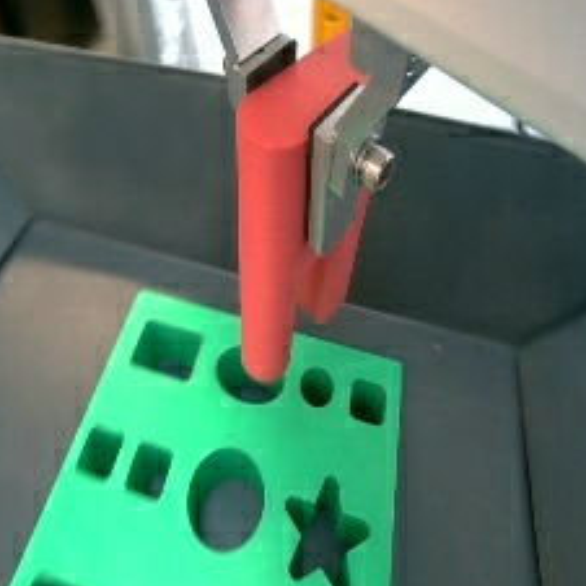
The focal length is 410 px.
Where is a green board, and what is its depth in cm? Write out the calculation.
Position in the image: (172, 439)
Endpoints: (72, 453), (395, 471)
Size in pixels = √((395 − 72)² + (471 − 453)²) = 324 px
Real size ≈ 22.9 cm
Depth = focal length × real size / size in pixels = 410 × 22.9 / 324 = 29.0 cm
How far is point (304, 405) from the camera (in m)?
0.304
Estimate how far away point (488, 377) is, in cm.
37.0
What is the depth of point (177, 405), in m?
0.304
